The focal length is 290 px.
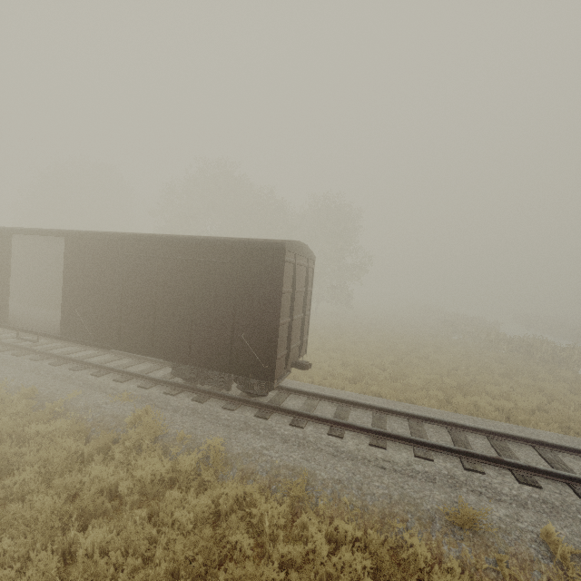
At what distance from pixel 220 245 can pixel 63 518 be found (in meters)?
6.20

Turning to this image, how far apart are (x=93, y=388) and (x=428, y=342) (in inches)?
859

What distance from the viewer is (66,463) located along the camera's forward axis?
608 cm

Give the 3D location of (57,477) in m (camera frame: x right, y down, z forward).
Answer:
(-4.52, 3.64, 5.64)

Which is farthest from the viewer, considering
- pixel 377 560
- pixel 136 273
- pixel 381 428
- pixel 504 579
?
pixel 136 273

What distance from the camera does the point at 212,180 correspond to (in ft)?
101

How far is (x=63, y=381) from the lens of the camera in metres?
9.61

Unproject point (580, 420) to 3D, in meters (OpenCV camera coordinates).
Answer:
(10.48, 4.71, 10.50)

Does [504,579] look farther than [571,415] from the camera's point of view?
No

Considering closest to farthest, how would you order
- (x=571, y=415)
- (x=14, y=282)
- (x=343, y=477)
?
(x=343, y=477) < (x=571, y=415) < (x=14, y=282)

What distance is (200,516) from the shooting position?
16.5ft

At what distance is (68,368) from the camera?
33.8 feet

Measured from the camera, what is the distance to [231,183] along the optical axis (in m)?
30.6

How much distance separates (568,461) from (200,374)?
1019 cm

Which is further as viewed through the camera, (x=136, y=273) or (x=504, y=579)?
(x=136, y=273)

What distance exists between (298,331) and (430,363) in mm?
11451

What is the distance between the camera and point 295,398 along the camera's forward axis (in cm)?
952

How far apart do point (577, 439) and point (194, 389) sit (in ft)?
38.7

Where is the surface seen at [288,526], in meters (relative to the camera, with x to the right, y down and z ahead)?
(-0.04, 4.39, 5.40)

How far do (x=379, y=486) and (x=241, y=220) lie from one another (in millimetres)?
28528

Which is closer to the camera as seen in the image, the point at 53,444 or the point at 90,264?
the point at 53,444

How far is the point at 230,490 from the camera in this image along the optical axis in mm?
5539
